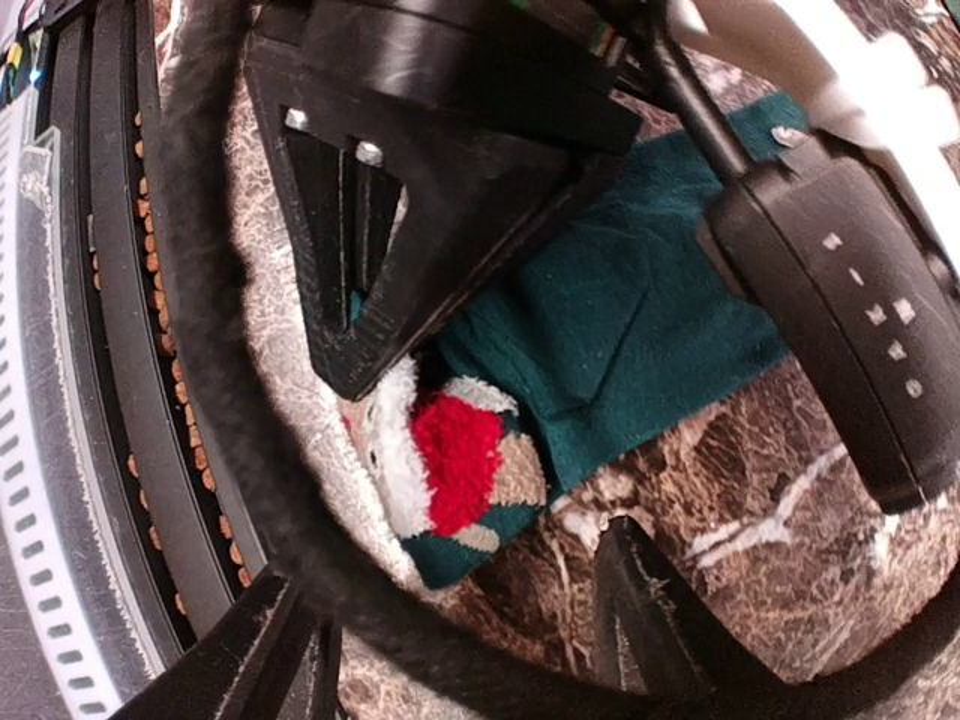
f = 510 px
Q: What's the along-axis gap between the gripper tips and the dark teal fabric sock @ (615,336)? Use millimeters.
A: approximately 52 millimeters
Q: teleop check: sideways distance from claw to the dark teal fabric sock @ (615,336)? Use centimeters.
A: right by 3.4 centimeters
